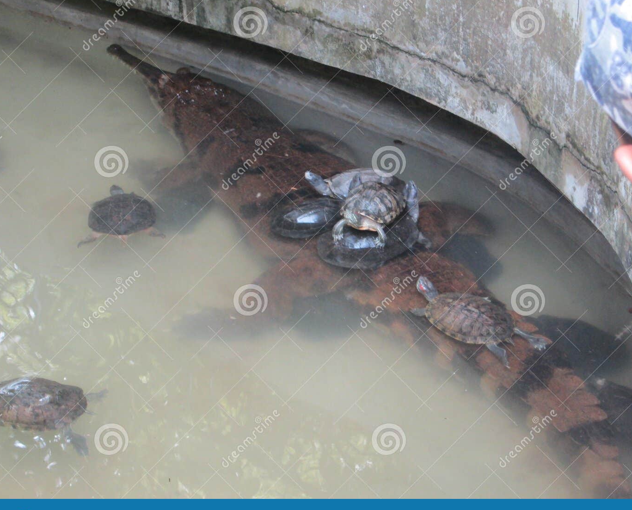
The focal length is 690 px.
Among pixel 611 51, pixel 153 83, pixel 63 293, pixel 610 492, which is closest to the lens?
pixel 611 51

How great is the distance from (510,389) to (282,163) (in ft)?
8.76

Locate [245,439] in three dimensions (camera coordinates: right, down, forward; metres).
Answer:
(-0.43, 1.12, 4.24)

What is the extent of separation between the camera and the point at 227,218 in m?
5.50

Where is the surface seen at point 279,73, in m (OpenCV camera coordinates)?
(-0.34, -1.71, 6.52)

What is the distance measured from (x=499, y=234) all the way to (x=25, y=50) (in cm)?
513

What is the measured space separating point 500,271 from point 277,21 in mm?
2860

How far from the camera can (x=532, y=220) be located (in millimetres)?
5190

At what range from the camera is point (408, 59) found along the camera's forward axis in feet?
17.4

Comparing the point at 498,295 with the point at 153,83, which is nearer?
the point at 498,295

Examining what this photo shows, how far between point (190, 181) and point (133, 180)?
1.57ft

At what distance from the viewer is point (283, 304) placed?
15.8 ft

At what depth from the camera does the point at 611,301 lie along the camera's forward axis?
459 cm

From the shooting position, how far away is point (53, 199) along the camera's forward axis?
225 inches

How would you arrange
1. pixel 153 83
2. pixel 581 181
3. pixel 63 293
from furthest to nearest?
pixel 153 83 → pixel 63 293 → pixel 581 181

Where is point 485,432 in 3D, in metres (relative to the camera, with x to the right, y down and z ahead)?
(1.00, 1.05, 4.12)

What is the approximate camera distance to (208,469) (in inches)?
162

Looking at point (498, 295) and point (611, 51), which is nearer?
point (611, 51)

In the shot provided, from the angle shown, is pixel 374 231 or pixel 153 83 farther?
pixel 153 83

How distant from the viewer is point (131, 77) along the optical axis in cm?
678

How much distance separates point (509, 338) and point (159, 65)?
4.59 metres

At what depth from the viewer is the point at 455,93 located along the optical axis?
16.9 feet

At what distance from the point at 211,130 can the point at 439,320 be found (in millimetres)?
2872
